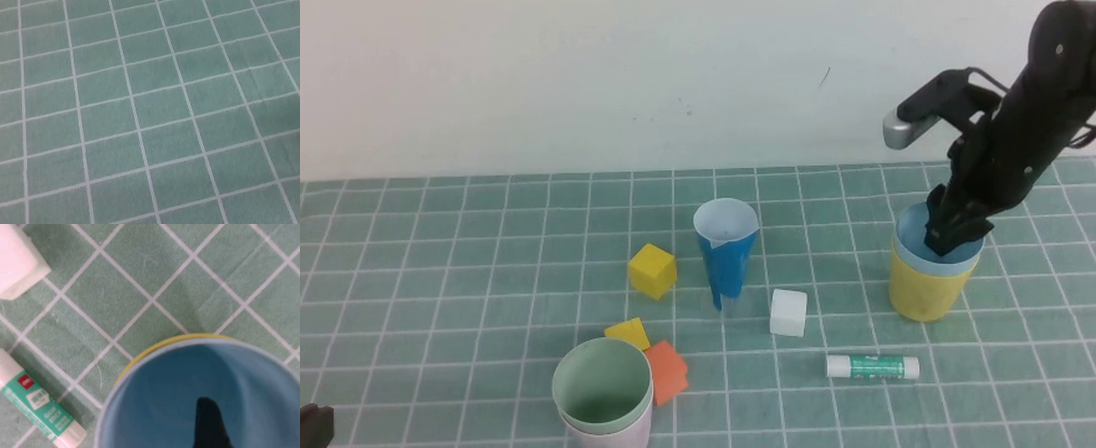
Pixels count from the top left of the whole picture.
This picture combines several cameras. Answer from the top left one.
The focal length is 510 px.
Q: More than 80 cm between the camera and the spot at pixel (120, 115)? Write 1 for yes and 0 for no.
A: 0
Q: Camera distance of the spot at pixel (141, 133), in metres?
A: 0.456
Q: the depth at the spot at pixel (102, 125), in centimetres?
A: 46.8
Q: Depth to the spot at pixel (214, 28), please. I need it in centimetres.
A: 53.0
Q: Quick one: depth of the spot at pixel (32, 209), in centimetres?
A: 42.4
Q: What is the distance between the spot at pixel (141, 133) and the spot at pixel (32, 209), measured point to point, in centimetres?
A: 10.7
